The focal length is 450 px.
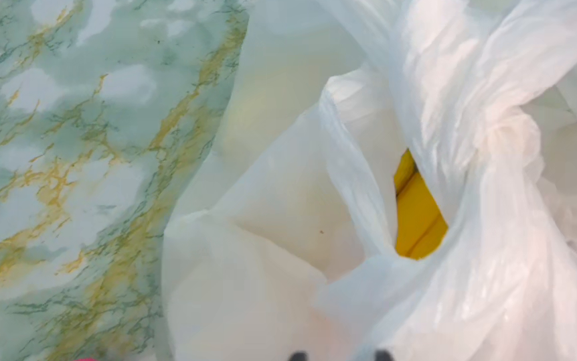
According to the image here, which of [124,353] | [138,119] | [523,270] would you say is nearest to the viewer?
[523,270]

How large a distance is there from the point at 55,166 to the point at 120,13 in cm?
10.1

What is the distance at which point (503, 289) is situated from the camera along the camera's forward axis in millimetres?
111

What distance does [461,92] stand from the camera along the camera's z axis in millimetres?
113

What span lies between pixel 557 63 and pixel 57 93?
27.6 cm

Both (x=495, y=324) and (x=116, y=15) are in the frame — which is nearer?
(x=495, y=324)

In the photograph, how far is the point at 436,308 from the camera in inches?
4.07

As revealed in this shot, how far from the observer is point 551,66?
11.5 cm

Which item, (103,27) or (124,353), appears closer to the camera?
(124,353)

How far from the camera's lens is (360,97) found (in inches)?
5.45

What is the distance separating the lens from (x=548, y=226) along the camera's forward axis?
0.386 ft

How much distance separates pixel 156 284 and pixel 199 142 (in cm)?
7.9

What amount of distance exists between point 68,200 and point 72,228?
1.5 centimetres

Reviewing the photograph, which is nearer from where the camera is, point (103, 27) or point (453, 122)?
point (453, 122)

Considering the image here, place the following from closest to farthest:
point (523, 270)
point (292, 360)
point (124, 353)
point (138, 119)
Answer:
1. point (292, 360)
2. point (523, 270)
3. point (124, 353)
4. point (138, 119)

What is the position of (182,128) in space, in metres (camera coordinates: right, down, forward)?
(-0.064, -0.032, 0.287)

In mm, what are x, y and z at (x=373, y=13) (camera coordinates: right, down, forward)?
(26, -47, 129)

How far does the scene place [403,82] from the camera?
0.390 ft

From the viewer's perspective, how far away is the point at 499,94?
112mm

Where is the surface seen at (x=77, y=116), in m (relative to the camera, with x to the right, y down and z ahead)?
(-0.126, -0.039, 0.286)

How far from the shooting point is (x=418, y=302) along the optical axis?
102mm

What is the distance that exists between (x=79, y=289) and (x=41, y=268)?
0.023 meters

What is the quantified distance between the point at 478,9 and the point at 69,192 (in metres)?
0.240
